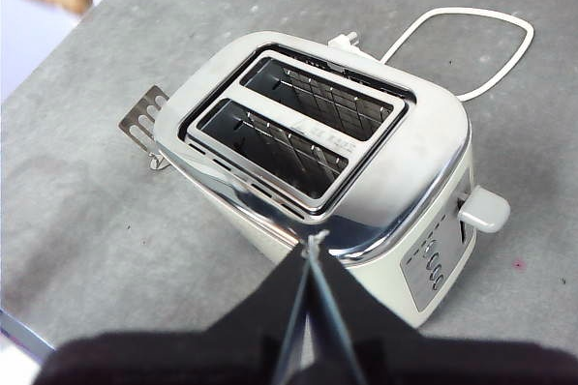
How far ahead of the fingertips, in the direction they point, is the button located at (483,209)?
around 15 centimetres
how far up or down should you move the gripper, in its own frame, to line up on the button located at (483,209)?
down: 6 centimetres
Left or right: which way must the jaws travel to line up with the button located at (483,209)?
right
